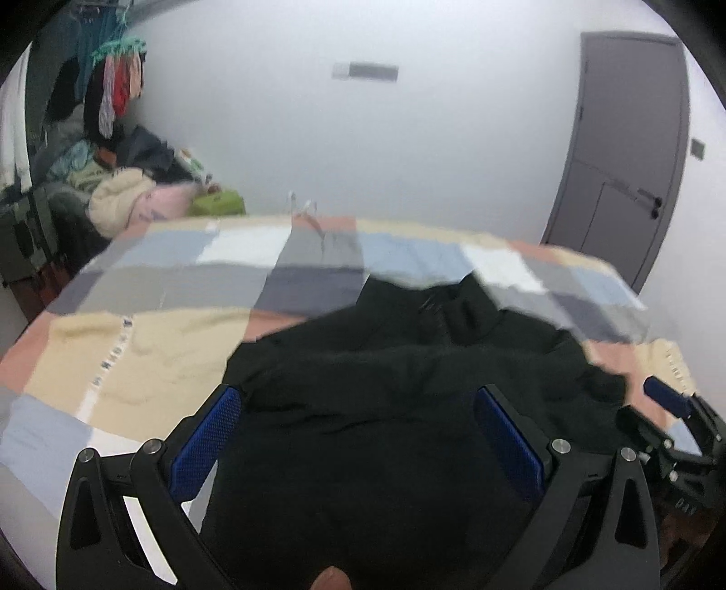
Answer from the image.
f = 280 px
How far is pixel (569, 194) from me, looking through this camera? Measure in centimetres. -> 135 cm.
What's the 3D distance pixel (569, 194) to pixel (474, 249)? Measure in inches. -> 56 in.
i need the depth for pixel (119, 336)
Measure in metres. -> 0.34 m.
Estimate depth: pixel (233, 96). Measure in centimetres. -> 112 cm.
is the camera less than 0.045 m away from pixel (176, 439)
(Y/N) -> N.
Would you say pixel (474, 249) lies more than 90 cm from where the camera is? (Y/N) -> N.
